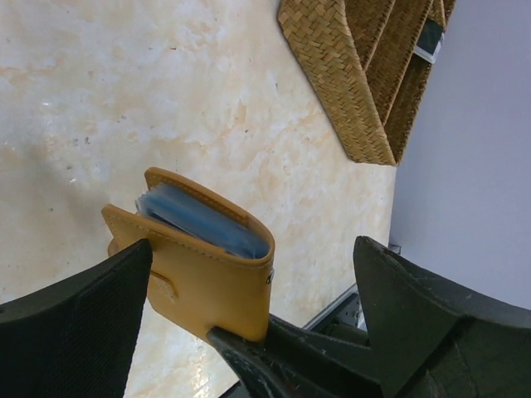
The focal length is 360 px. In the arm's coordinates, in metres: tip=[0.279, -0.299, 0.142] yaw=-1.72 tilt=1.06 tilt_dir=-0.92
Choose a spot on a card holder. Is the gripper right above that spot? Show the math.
Card holder: at (208, 292)
Going straight down, the gripper lands at: (254, 245)
Gap right in the picture ~ -0.005 m
Gap up in the picture ~ -0.027 m
Picture right, in the arm's axes = (cos(yaw), sin(yaw)) = (cos(-1.72), sin(-1.72)) = (-0.149, -0.989)
Picture up, in the arm's axes = (-sin(yaw), cos(yaw)) = (0.989, -0.149)
Move = gap right * picture right + gap up * picture up = -0.005 * (-0.149, -0.989) + (-0.027) * (0.989, -0.149) = (-0.026, 0.009) m
Target = tip + move = (0.279, -0.299) + (-0.026, 0.009) = (0.253, -0.290) m
Distance to move = sqrt((-0.026)**2 + 0.009**2) = 0.028 m
Lined up (within 0.02 m)? 0.028 >= 0.02, so no
